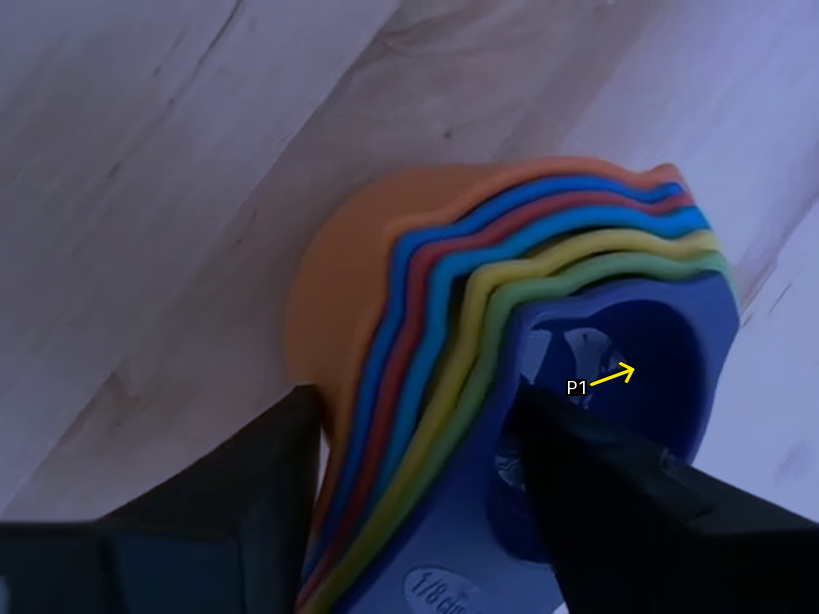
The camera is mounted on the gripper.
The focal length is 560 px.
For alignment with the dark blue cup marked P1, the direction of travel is right.
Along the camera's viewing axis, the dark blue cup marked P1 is 0.10 m out.
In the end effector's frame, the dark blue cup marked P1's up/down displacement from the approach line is 0.01 m up.
